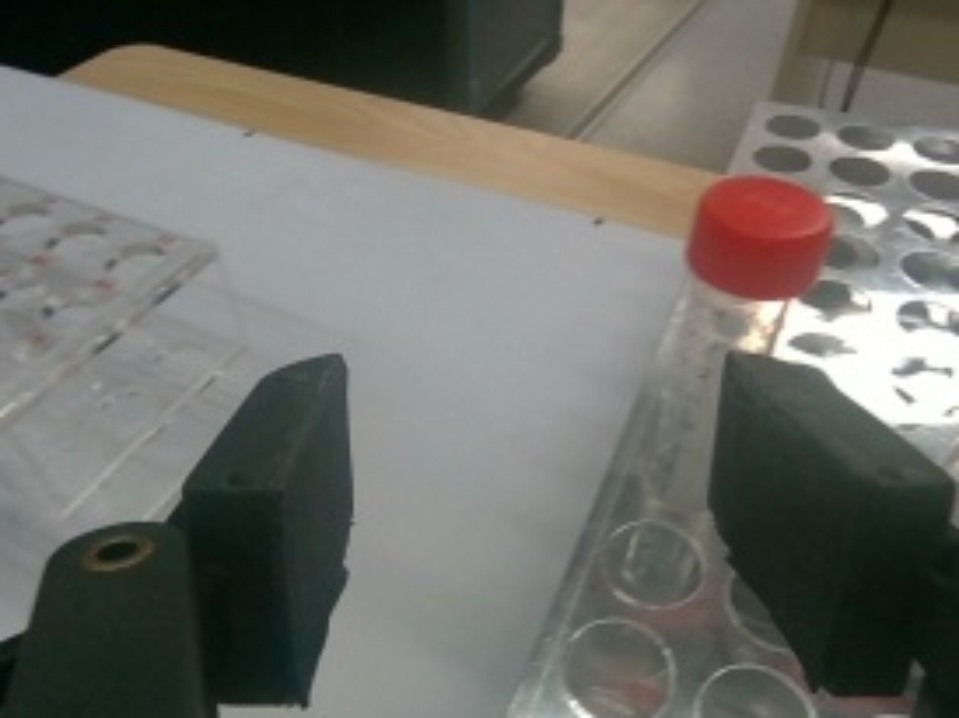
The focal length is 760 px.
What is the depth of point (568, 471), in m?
0.254
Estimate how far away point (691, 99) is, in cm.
198.5
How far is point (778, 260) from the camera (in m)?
0.114
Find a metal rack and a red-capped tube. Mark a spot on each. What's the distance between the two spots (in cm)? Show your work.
Metal rack: pixel (943, 225), depth ≈ 21.9 cm
Red-capped tube: pixel (757, 246), depth ≈ 11.4 cm
Difference across the image ≈ 9.8 cm
Depth difference = 21.9 - 11.4 = 10.5 cm
Distance = √(difference across the image² + depth difference²) = √(9.8² + 10.5²) = 14.4 cm
